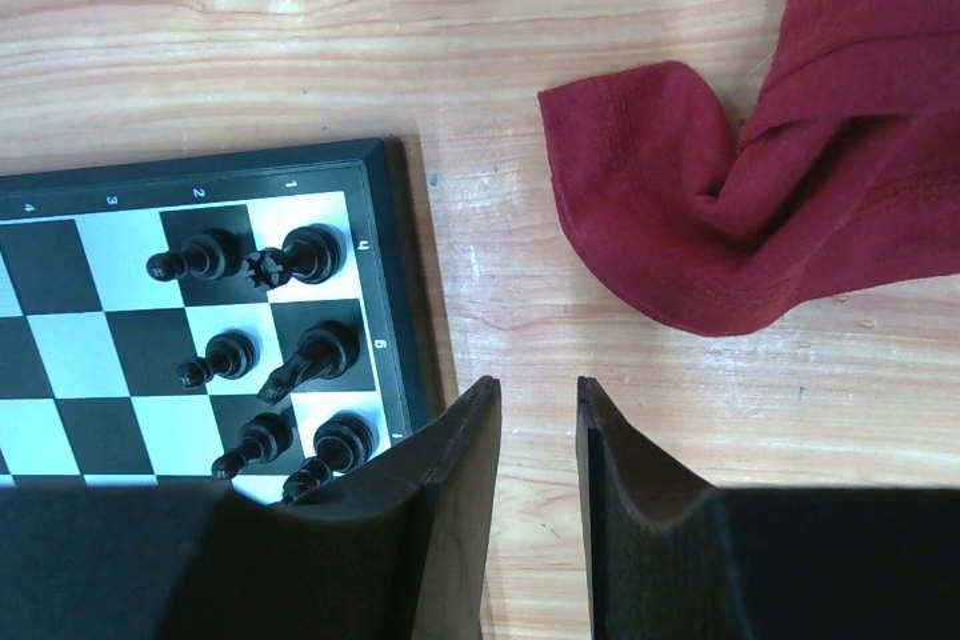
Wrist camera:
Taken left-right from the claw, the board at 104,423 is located 16.1cm left.
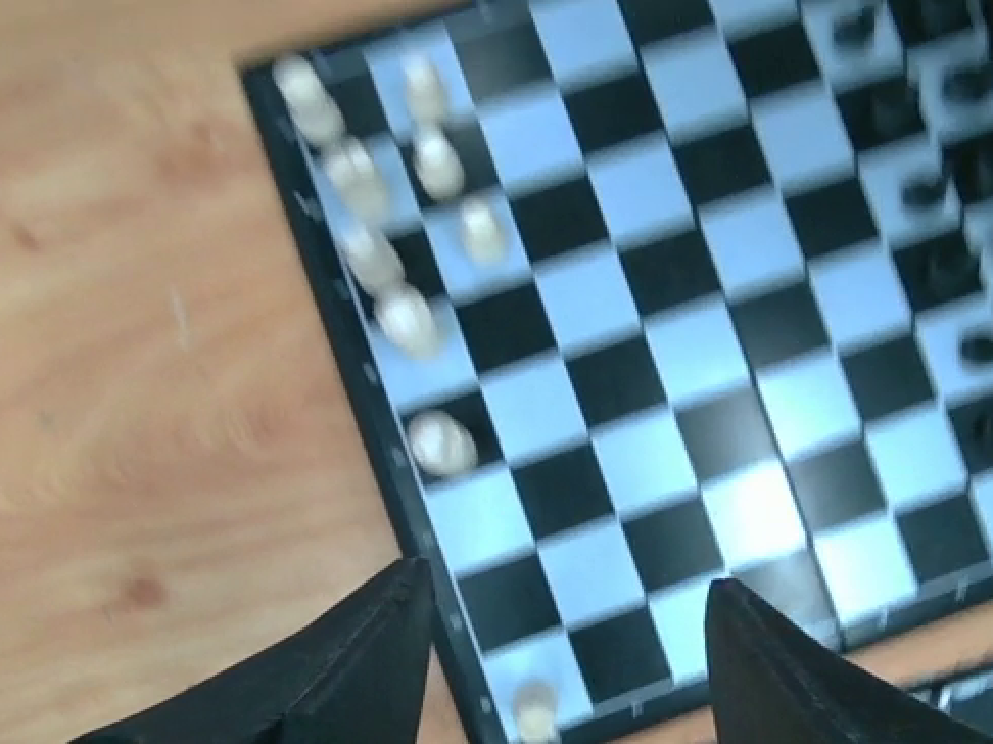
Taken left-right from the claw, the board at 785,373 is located 7.8cm right.
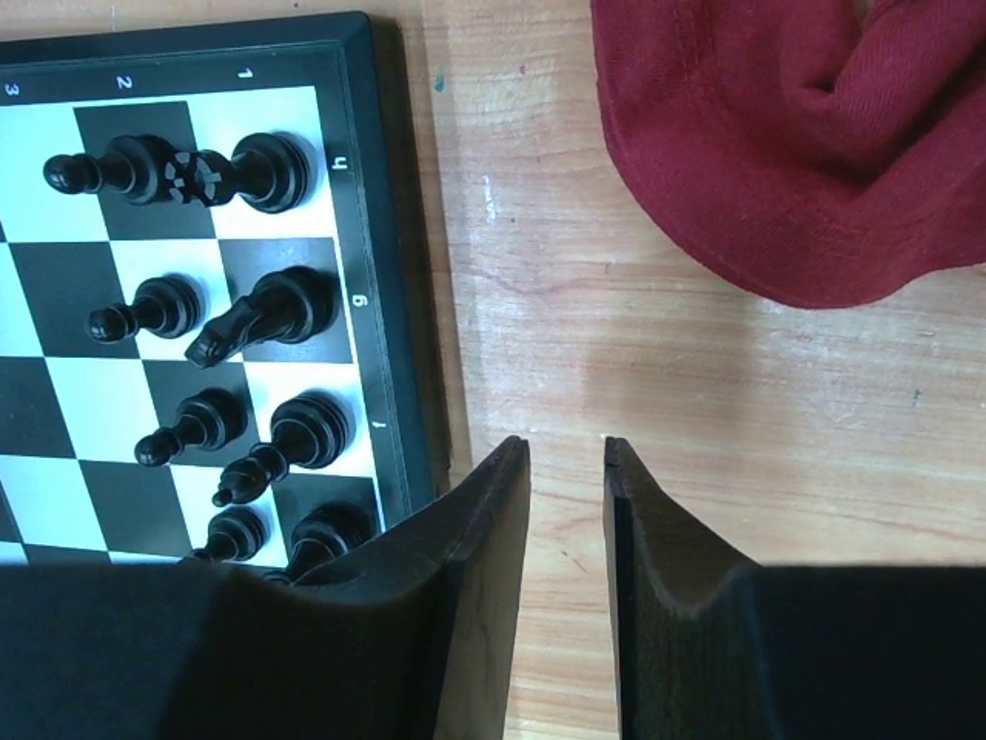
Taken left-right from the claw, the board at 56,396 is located 14.6cm left.
